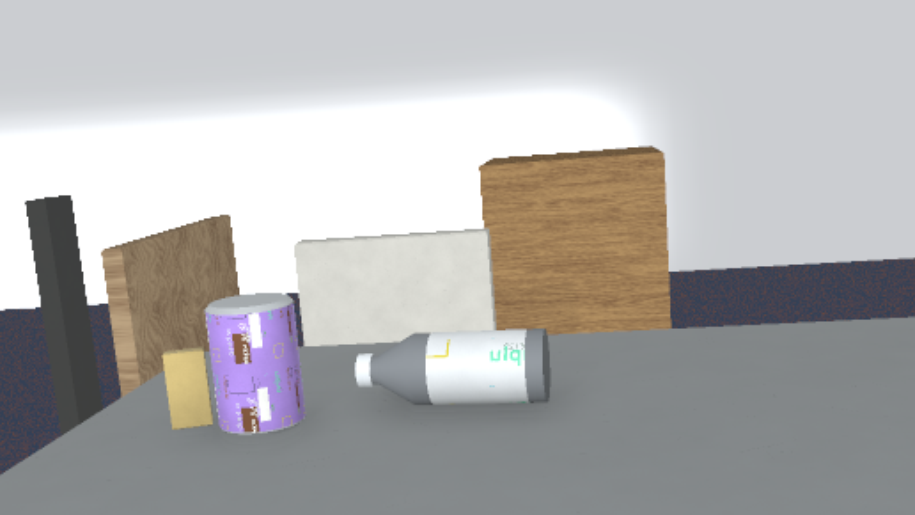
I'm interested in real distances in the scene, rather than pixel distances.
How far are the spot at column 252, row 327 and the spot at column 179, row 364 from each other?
Approx. 9.4 cm.
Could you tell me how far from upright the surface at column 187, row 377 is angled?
Approx. 0°.
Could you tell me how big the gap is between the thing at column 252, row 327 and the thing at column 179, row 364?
Approx. 1.1 cm.
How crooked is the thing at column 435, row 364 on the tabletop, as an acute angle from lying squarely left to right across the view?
Approx. 10°.
